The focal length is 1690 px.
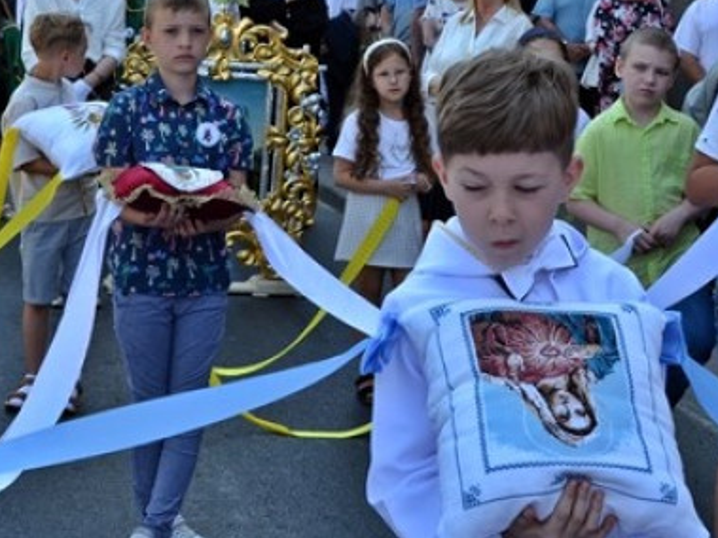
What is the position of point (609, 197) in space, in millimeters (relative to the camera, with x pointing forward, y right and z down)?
(6028, 888, -254)

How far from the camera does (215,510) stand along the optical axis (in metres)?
6.01

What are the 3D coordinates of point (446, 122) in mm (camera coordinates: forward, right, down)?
(2830, 146, -246)

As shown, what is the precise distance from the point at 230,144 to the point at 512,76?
2.61 metres

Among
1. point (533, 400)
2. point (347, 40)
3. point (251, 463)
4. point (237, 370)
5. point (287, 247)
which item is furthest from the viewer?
point (347, 40)

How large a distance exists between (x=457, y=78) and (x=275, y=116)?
7.59 meters

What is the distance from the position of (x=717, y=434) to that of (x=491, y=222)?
4492 mm

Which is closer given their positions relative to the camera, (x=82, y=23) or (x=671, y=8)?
(x=82, y=23)

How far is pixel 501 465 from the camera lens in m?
2.41

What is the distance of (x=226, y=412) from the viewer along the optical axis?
3067 mm

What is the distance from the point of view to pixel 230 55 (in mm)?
10232

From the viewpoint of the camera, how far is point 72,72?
7.92 m

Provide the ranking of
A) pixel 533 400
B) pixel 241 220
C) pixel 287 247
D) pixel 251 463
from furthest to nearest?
pixel 251 463 → pixel 241 220 → pixel 287 247 → pixel 533 400

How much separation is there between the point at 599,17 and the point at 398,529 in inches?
363

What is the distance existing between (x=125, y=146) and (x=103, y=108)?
4.56ft

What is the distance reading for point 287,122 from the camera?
34.3 ft

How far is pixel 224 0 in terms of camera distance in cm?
1592

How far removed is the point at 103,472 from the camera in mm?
6405

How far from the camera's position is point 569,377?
8.26ft

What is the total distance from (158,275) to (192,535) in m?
0.89

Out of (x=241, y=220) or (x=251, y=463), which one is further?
(x=251, y=463)

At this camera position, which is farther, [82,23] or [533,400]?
[82,23]

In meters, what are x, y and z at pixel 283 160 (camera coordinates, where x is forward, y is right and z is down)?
(10.49, -0.47, -0.68)
